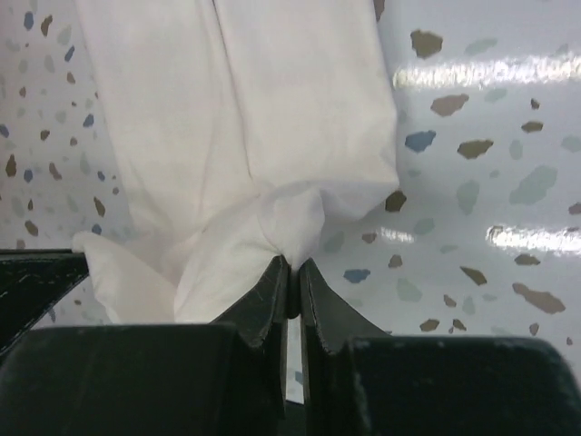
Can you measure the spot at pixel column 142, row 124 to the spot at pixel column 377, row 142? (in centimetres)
19.6 centimetres
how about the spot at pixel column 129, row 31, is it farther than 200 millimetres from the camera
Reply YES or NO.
YES
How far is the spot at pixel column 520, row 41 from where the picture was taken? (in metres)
0.194 metres
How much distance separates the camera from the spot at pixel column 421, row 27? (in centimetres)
20.9 centimetres
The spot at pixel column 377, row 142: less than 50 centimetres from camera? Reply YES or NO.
YES
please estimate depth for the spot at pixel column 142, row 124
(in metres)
0.296 metres
